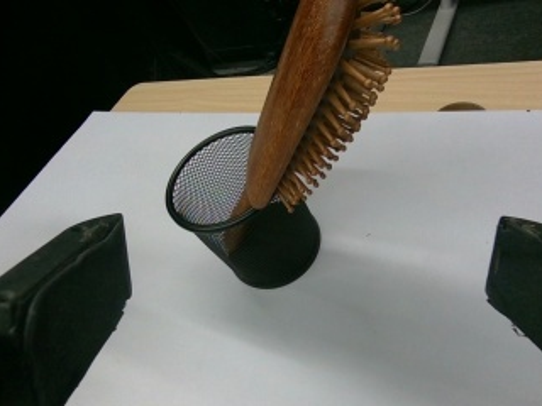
> If I'm looking through this camera, how far away is the spot at pixel (x=407, y=82)?
About 409 mm from the camera.
> If I'm looking through this camera, how far away is the spot at pixel (x=212, y=359)?
278 mm, roughly.
> How far from the spot at pixel (x=441, y=60) is the spot at pixel (x=212, y=359)?
approx 1398 mm
